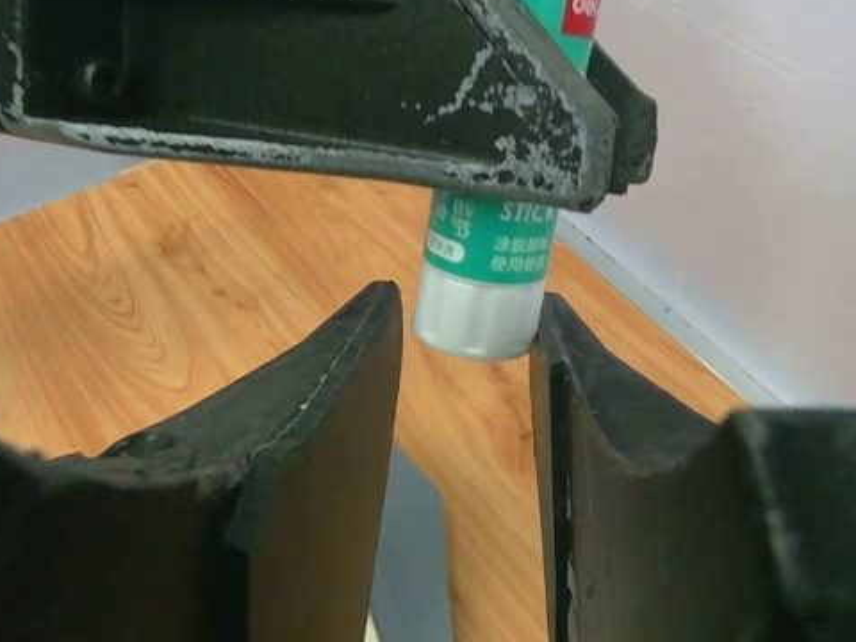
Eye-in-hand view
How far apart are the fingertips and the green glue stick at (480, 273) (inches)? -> approx. 1.7 inches
